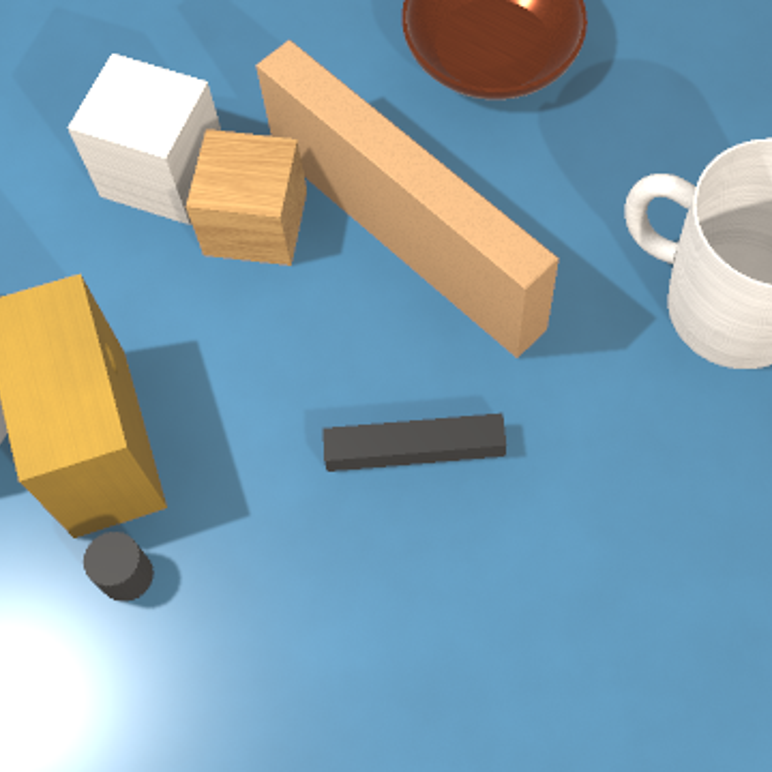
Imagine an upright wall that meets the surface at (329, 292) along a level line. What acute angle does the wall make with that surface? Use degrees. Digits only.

90

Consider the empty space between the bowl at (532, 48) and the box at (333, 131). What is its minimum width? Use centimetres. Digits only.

5.6

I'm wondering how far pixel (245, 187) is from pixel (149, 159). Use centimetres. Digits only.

4.4

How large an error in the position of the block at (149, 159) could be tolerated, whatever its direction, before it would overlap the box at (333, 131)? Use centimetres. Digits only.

2.4

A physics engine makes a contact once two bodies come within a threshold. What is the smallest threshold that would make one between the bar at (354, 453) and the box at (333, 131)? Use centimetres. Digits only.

3.4

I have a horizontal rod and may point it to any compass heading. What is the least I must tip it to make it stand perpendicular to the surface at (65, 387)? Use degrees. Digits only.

90

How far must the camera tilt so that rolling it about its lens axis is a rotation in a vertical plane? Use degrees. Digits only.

65

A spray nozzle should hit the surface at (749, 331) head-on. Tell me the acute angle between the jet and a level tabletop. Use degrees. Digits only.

2

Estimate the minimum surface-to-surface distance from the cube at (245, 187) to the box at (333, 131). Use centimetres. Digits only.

0.5

